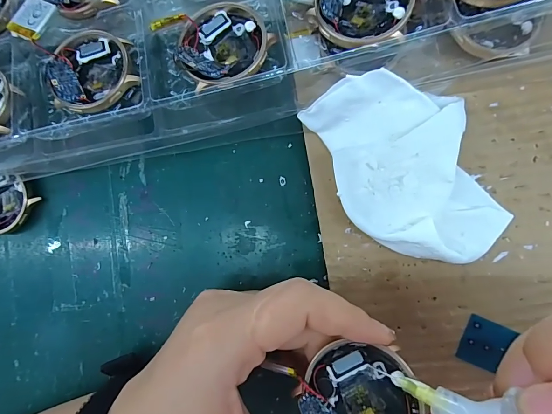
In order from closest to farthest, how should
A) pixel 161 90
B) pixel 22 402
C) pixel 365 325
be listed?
pixel 365 325 < pixel 161 90 < pixel 22 402

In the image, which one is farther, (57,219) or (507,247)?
(57,219)

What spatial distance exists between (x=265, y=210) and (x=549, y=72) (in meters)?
0.164

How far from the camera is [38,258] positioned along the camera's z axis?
20.4cm

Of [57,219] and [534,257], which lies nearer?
[534,257]

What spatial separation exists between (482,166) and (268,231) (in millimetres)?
118

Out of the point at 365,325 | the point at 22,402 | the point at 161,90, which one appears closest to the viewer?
the point at 365,325

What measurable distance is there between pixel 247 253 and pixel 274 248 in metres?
0.016

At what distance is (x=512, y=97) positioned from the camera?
185mm

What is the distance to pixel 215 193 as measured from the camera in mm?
203

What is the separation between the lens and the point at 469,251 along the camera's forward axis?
0.175 metres

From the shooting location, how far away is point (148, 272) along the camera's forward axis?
202mm

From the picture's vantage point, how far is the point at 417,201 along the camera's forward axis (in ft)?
0.569

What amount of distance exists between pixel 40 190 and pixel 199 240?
108 millimetres

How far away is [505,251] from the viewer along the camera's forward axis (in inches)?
7.14

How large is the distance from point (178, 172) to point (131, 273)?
0.226 feet

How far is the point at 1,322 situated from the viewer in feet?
0.669

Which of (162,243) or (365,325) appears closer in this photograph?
(365,325)

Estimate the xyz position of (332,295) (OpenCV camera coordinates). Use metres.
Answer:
(0.022, 0.035, 0.135)

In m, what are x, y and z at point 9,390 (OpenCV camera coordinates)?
(-0.169, 0.116, 0.201)

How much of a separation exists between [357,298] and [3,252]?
0.221 metres

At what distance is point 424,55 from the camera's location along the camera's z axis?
0.189 m

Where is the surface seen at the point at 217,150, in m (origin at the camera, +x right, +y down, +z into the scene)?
(-0.036, -0.034, 0.204)
